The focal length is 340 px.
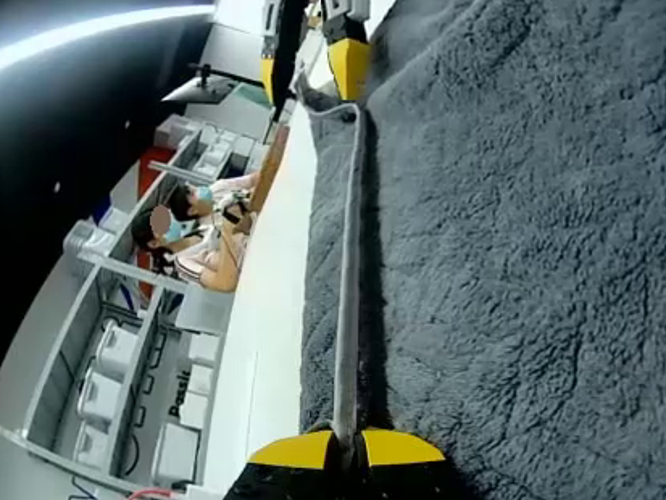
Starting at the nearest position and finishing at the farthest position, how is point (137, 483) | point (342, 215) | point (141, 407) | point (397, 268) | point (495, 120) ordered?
point (495, 120), point (397, 268), point (342, 215), point (137, 483), point (141, 407)

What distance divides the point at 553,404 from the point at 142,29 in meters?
4.437

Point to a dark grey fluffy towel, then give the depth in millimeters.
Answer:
(592, 216), 62 millimeters

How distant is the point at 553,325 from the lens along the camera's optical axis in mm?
65

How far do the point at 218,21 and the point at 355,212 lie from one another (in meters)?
6.045

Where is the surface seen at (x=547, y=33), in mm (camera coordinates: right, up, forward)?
(74, 79, 84)

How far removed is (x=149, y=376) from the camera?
7.656 ft

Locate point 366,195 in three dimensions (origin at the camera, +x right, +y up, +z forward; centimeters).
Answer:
(1.9, 3.1, 19.2)

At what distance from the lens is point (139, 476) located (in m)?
1.720

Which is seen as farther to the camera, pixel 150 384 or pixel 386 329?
pixel 150 384

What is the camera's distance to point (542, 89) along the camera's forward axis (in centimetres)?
8.6

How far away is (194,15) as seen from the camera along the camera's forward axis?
383.5 cm

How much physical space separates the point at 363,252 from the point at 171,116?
5.570 m

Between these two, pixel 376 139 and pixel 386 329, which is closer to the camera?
pixel 386 329

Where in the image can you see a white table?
[278, 265]

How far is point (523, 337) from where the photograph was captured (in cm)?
7.2

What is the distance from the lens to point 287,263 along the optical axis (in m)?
0.387

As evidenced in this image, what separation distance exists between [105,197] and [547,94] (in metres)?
4.453

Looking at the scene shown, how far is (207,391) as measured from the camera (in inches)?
82.66
